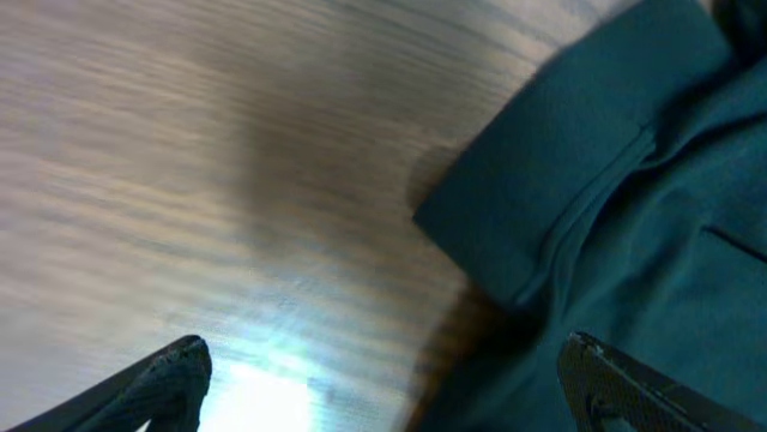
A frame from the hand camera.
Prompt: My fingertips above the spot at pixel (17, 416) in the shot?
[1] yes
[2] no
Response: 1

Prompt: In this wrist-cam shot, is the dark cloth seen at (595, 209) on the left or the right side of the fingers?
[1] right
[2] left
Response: 1

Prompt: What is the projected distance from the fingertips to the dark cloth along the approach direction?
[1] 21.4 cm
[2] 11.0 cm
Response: 2

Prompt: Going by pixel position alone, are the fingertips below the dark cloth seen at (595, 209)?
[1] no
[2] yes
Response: 2

